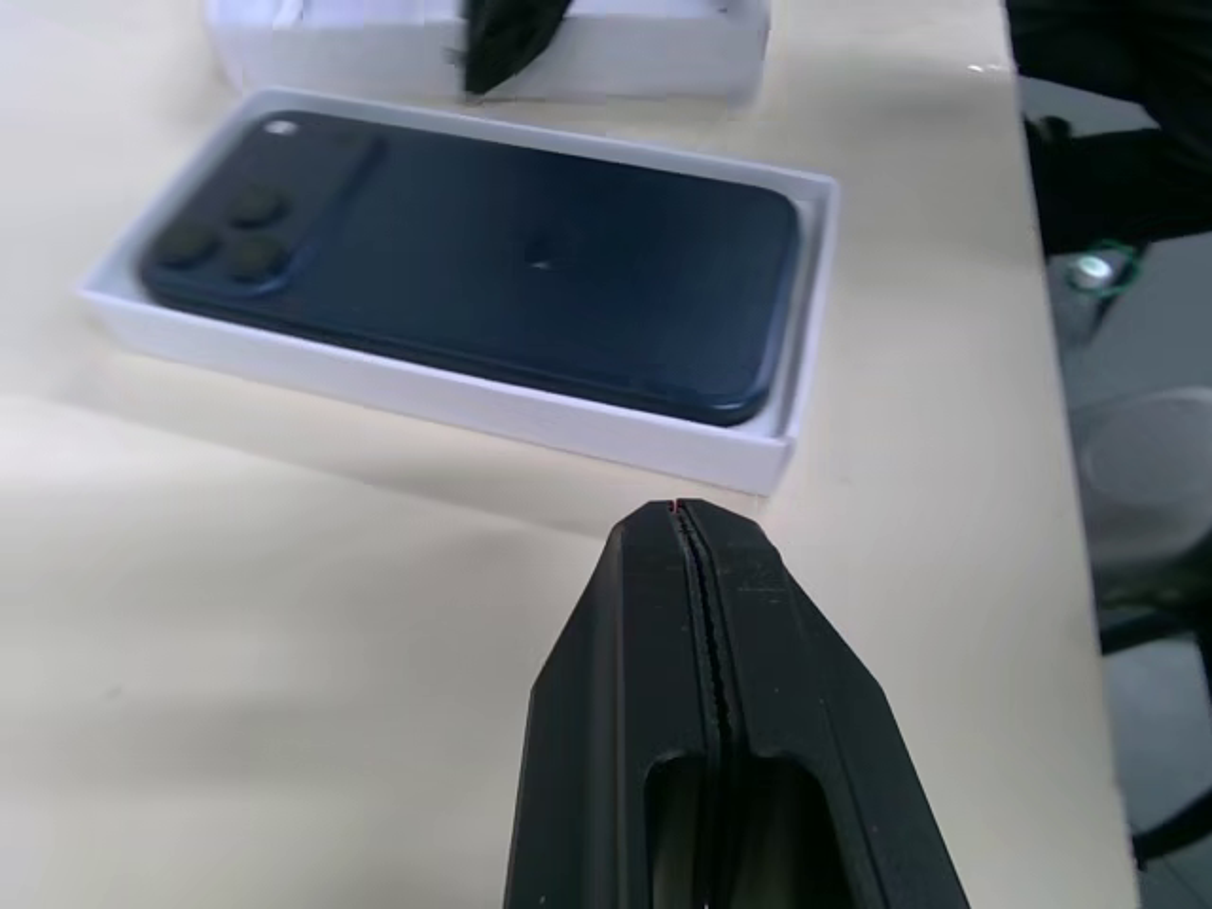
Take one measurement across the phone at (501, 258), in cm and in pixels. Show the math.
Physical size ≈ 14.9 cm
Endpoints: (191, 197), (787, 316)
Size in pixels = √((787 - 191)² + (316 - 197)²) = 608 px
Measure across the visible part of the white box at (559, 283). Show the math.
Physical size ≈ 16.9 cm
Endpoints: (161, 193), (815, 341)
Size in pixels = √((815 - 161)² + (341 - 193)²) = 671 px
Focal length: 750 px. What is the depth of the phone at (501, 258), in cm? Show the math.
Distance from the camera = focal length × physical size / size in pixels = 750 × 14.9 / 608 = 18.4 cm
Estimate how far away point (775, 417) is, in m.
0.164
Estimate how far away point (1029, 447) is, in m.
0.174
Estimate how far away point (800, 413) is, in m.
0.161
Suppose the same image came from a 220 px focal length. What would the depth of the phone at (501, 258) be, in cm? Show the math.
Distance from the camera = focal length × physical size / size in pixels = 220 × 14.9 / 608 = 5.4 cm
